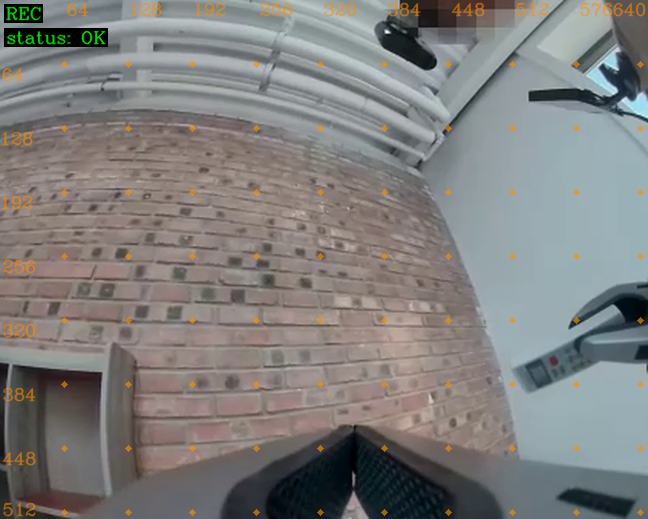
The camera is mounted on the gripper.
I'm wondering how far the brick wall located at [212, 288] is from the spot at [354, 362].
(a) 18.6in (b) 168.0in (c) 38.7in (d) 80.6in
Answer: a
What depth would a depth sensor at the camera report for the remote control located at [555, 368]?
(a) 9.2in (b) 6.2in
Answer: b
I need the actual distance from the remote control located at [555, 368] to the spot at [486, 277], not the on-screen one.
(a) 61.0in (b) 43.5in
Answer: b
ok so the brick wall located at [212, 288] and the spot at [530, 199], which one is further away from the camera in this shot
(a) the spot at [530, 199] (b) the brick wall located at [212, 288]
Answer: a
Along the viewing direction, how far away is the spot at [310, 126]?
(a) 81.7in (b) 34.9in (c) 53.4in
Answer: c
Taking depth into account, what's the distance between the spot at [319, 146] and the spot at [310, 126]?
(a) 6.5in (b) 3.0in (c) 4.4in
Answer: a
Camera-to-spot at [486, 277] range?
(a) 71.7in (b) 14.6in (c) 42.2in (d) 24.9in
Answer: c
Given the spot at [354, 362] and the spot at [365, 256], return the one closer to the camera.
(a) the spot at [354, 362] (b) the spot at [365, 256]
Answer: a
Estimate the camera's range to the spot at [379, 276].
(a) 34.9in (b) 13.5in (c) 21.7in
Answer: a
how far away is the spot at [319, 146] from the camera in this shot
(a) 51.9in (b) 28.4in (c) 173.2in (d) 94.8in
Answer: a
